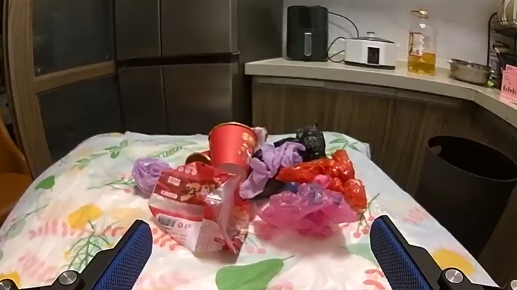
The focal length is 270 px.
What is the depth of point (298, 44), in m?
1.267
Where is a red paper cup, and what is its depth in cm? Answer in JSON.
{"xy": [232, 140], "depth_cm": 40.1}
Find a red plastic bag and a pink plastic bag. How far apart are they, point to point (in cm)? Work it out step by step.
Red plastic bag: pixel (195, 204), depth ≈ 32.8 cm
Pink plastic bag: pixel (314, 210), depth ≈ 28.9 cm
Gap across the image ≈ 14.3 cm
Depth gap = 32.8 - 28.9 = 3.9 cm
Distance = √(gap across the image² + depth gap²) = √(14.3² + 3.9²) = 14.8 cm
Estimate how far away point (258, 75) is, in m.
1.119
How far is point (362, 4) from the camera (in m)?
1.307
